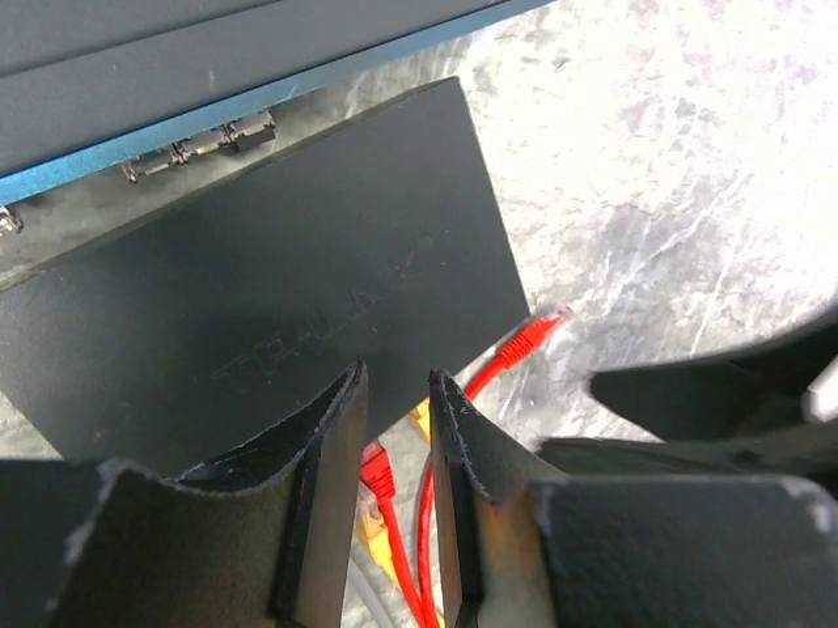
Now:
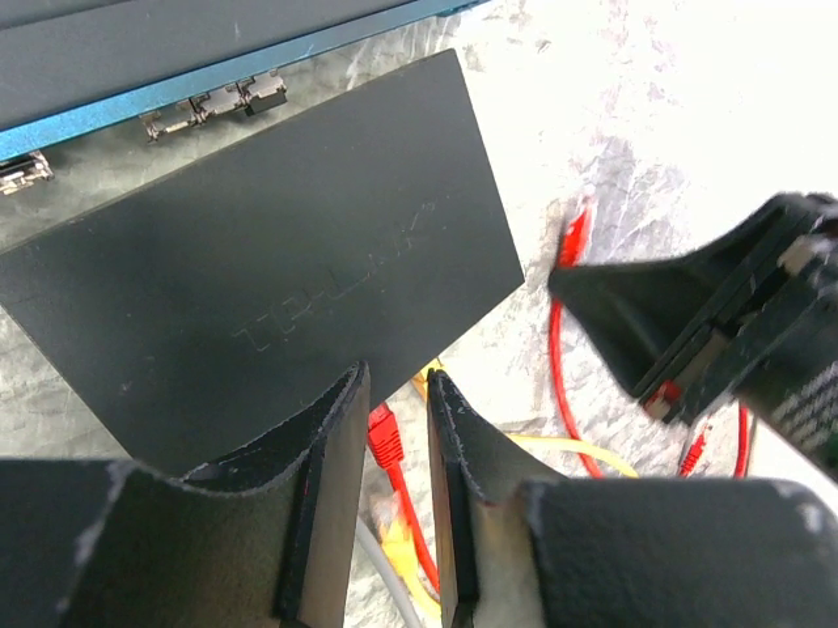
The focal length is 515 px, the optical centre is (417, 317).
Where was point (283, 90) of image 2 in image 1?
[271, 127]
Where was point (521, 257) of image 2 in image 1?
[528, 285]
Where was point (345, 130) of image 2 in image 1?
[335, 166]
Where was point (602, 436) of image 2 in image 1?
hidden
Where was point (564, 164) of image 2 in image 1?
[581, 186]
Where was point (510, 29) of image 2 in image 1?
[525, 48]
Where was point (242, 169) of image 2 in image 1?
[224, 211]
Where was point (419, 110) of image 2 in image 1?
[418, 142]
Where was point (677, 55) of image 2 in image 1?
[711, 68]
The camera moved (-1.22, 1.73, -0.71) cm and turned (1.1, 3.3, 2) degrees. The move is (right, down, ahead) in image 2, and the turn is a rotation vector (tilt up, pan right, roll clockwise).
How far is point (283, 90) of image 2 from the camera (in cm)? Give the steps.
Same point in image 1: (271, 127)
Lens distortion: small
Without the rotation = (271, 127) rotated by (-1.1, -3.3, -2) degrees = (233, 141)
Disparity in y = 141 − 90 = 51 px
Pixels from centre = 141 − 317 = -176 px
Depth = (focal length × move down − pixels from centre × move ahead) / disparity = (515 × 1.73 − (-176) × (-0.71)) / 51 = (890.95 − 124.96) / 51 = 765.99 / 51 = 15.0 cm
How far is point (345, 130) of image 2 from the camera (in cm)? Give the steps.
Same point in image 1: (335, 166)
Lens distortion: small
Without the rotation = (335, 166) rotated by (-1.1, -3.3, -2) degrees = (300, 179)
Disparity in y = 179 − 130 = 49 px
Pixels from centre = 179 − 317 = -138 px
Depth = (focal length × move down − pixels from centre × move ahead) / disparity = (515 × 1.73 − (-138) × (-0.71)) / 49 = (890.95 − 97.98) / 49 = 792.97 / 49 = 16.2 cm
